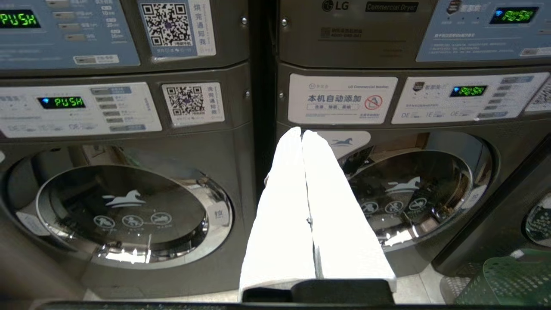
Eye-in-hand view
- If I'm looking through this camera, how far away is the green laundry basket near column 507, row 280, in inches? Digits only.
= 42.9
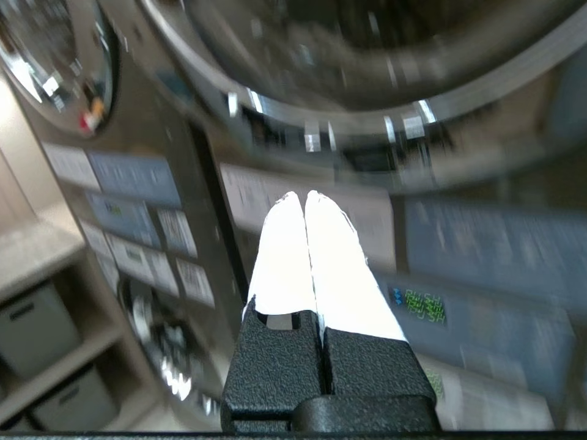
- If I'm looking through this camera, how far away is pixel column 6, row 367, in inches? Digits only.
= 55.0
